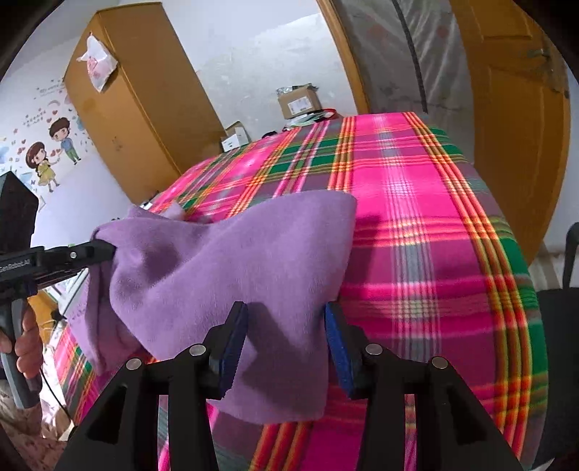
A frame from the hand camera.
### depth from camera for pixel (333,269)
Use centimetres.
13.7 centimetres

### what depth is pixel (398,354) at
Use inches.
4.5 inches

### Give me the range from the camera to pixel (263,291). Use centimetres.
13.5 centimetres

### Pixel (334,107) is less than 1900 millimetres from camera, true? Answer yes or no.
yes

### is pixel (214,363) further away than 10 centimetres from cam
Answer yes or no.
no

